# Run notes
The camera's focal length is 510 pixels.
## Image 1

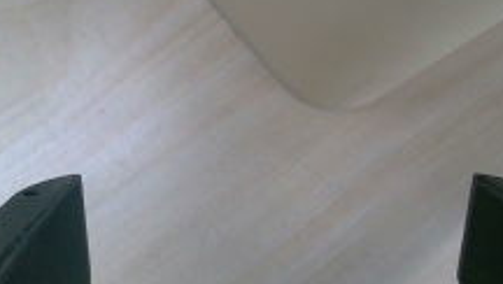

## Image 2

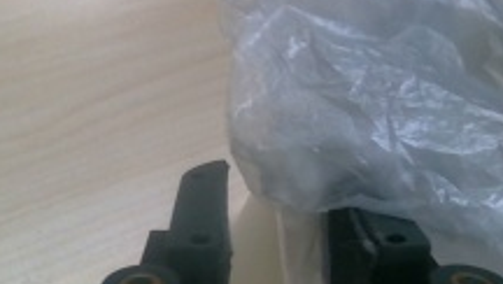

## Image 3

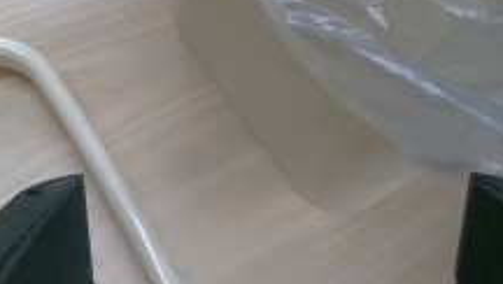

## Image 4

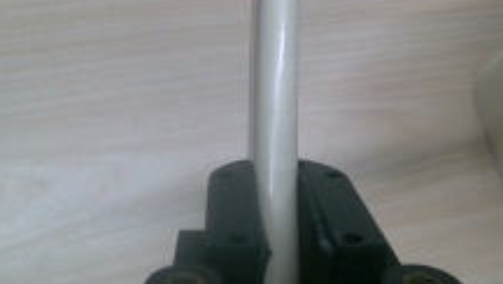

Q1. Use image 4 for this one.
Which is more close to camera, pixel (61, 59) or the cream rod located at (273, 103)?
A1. The cream rod located at (273, 103).

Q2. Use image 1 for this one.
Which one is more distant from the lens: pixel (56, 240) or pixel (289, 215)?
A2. Pixel (289, 215).

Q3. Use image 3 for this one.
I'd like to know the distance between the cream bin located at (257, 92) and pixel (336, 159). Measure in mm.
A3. 45 millimetres.

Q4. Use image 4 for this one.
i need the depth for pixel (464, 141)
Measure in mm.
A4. 315 millimetres.

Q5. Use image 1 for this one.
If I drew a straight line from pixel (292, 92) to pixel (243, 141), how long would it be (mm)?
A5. 25 millimetres.

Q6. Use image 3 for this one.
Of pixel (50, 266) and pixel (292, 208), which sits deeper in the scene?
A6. Pixel (292, 208).

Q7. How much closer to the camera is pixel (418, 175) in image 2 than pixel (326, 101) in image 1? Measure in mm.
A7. 85 millimetres.

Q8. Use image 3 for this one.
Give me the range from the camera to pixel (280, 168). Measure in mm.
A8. 227 millimetres.

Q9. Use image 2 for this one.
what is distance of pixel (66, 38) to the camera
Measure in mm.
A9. 274 millimetres.

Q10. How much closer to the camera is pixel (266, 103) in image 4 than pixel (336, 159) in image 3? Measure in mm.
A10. 95 millimetres.

